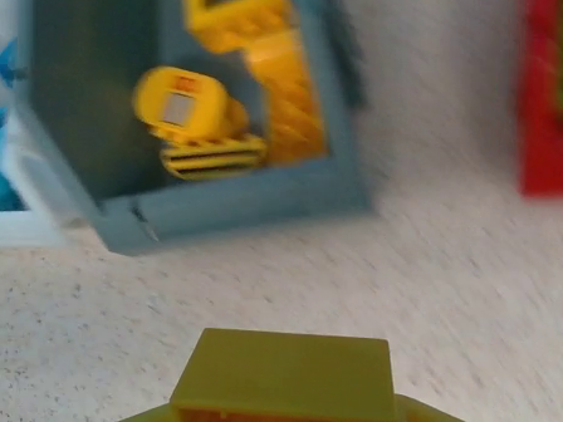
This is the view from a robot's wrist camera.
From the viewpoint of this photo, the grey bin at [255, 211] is 9.8 in away.
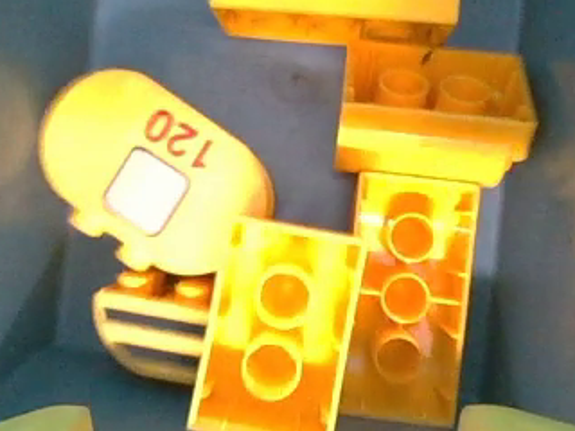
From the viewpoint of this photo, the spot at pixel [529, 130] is 6.8 in away.
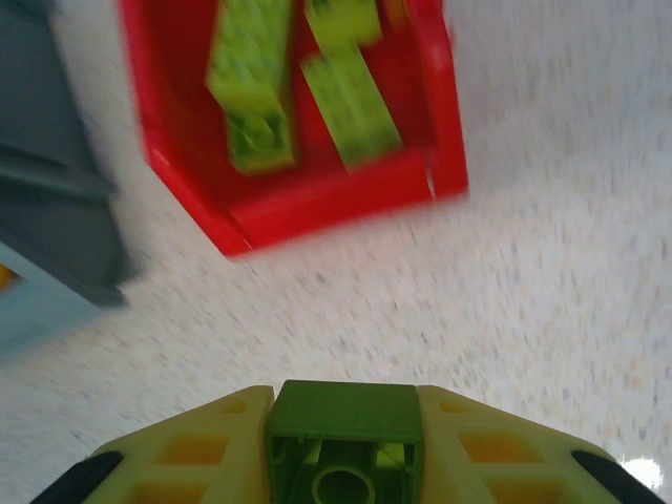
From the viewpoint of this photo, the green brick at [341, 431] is 3.1 in away.
